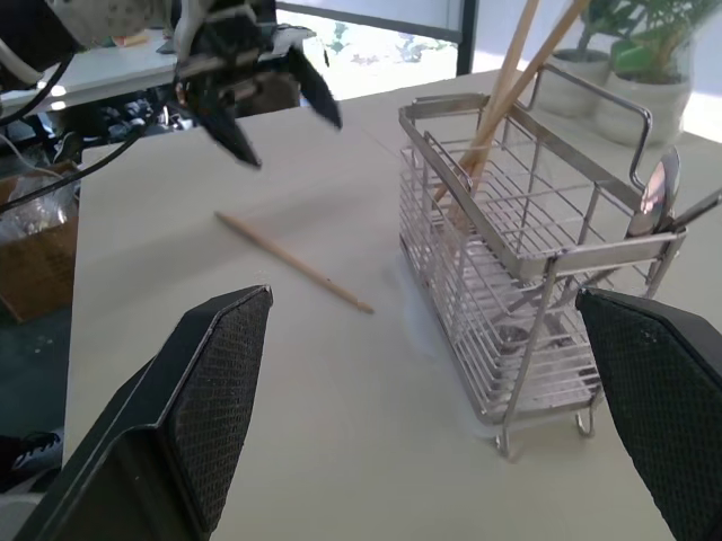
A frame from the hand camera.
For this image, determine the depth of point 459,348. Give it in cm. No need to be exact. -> 32 centimetres.
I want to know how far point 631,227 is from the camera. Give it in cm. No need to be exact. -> 19 centimetres.
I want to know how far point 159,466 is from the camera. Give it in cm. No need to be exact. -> 6 centimetres.
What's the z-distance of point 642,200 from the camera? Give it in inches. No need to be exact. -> 7 inches.
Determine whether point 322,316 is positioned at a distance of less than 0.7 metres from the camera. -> Yes.
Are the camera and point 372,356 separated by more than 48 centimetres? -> No.
